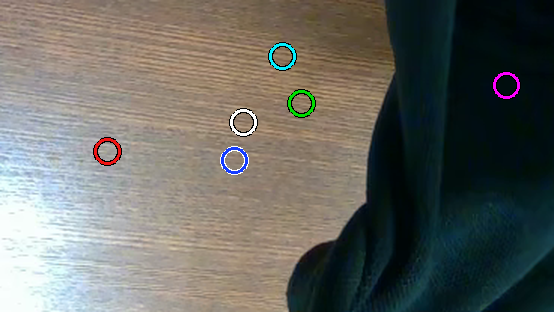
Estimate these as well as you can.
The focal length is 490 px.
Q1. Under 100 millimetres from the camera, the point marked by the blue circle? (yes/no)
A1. no

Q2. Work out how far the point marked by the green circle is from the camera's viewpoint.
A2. 248 millimetres

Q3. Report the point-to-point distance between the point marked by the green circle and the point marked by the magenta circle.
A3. 98 millimetres

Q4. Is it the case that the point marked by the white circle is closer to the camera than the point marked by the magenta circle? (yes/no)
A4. no

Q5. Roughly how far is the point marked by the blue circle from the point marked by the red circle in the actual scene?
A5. 65 millimetres

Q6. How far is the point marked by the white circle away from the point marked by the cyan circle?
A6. 39 millimetres

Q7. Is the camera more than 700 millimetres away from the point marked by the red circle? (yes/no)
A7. no

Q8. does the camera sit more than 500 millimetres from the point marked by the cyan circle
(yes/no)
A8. no

